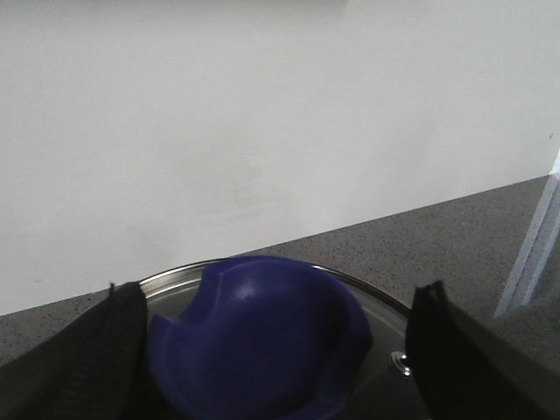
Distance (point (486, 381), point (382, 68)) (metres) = 0.383
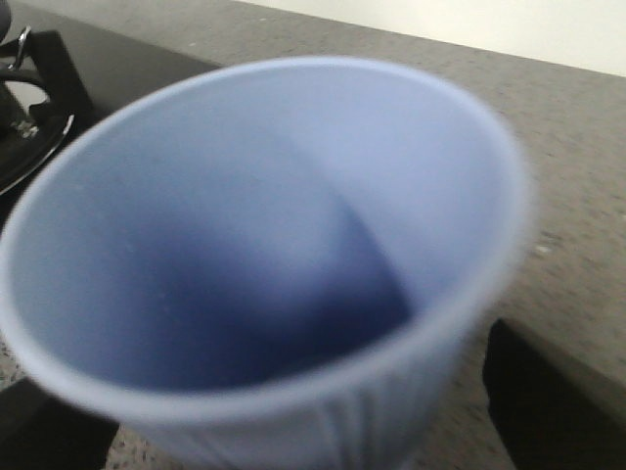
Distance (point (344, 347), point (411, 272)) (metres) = 0.048
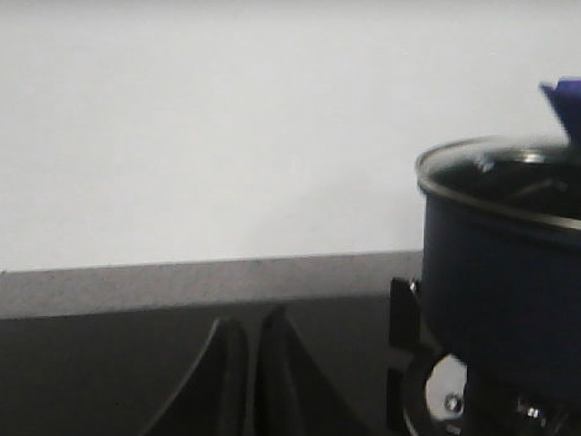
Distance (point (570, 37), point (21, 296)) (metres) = 0.520
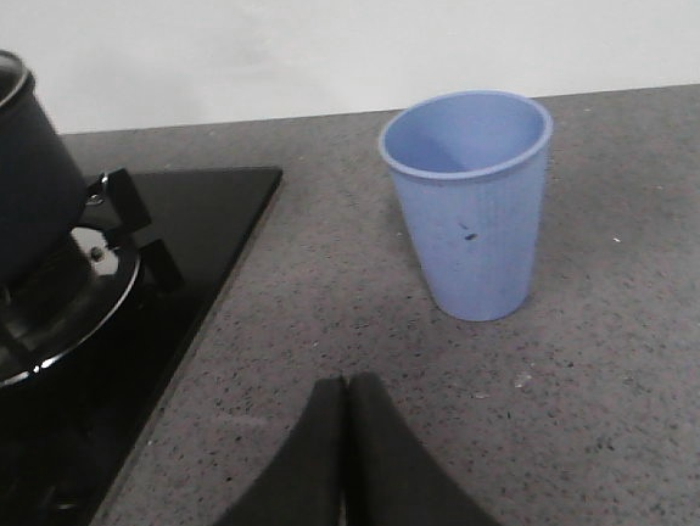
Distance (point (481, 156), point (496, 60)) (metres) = 0.226
